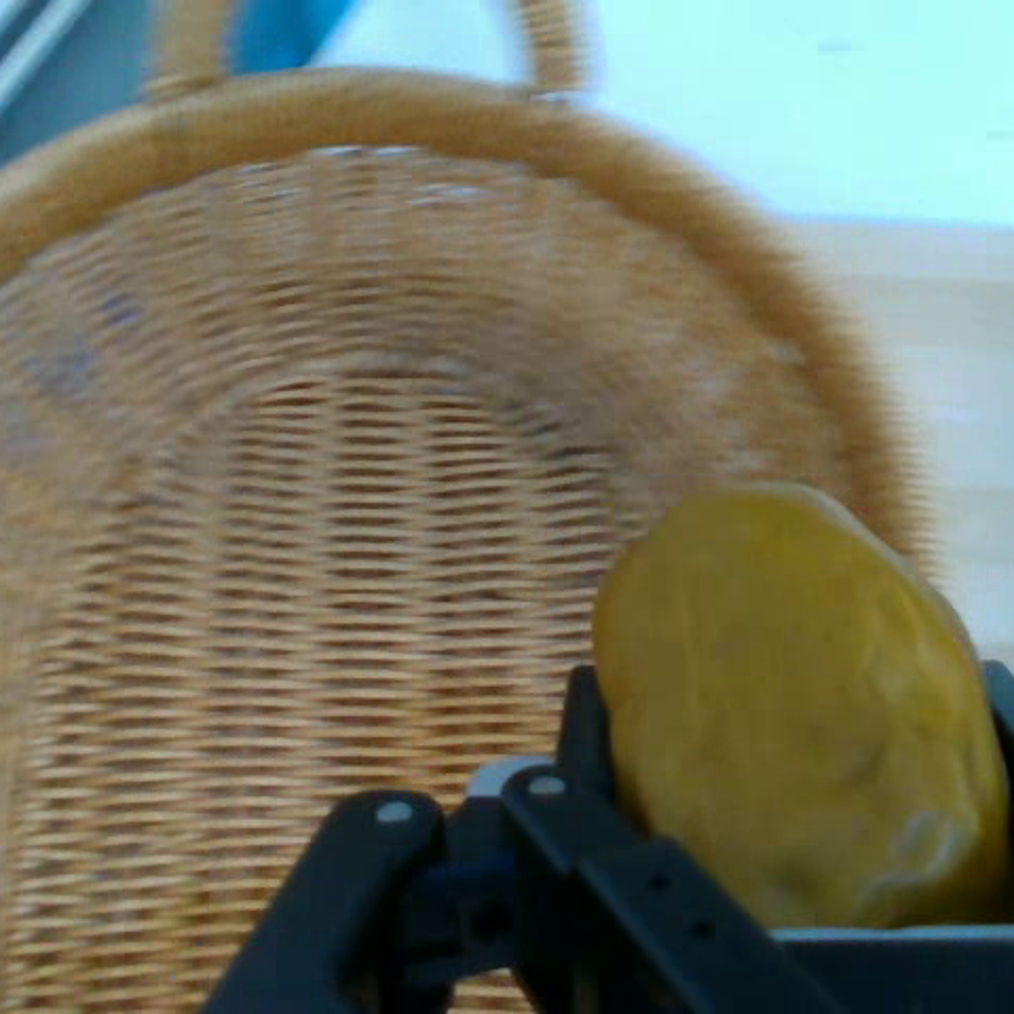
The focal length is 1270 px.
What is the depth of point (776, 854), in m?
0.138
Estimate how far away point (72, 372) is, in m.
0.343
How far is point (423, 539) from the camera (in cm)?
35.5
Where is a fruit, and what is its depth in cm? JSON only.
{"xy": [799, 719], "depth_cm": 14.5}
